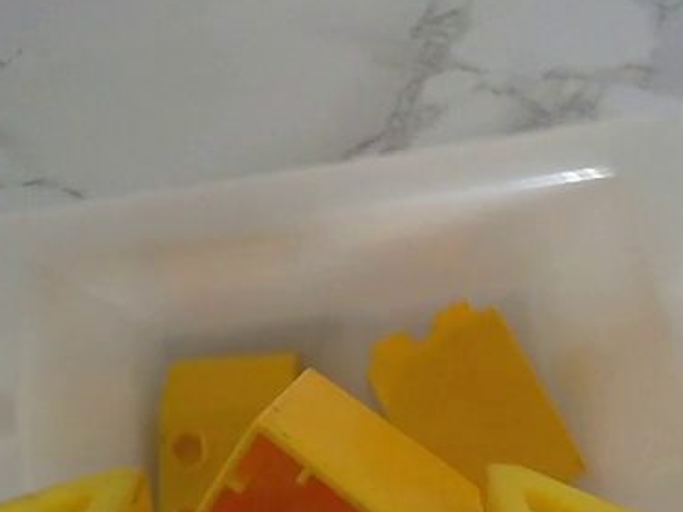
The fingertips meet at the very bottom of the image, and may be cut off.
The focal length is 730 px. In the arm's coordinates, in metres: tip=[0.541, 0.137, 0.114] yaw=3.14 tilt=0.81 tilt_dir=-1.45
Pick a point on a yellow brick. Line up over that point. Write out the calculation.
Yellow brick: pixel (347, 472)
Going straight down, the gripper lands at: (305, 508)
Offset right in the image: about 0.006 m
Offset up in the image: about 0.004 m
Image right, in the arm's axes = (cos(yaw), sin(yaw)) = (cos(3.14), sin(3.14)) = (-1.000, 0.002)
Image up, in the arm's axes = (-sin(yaw), cos(yaw)) = (-0.002, -1.000)
Move = offset right * image right + offset up * image up = 0.006 * (-1.000, 0.002) + 0.004 * (-0.002, -1.000) = (-0.006, -0.004) m
Goal = tip + move = (0.541, 0.137) + (-0.006, -0.004) = (0.535, 0.133) m
Length of the move = sqrt((-0.006)^2 + (-0.004)^2) = 0.007 m
Already lined up (within 0.02 m)? 0.007 < 0.02, so yes
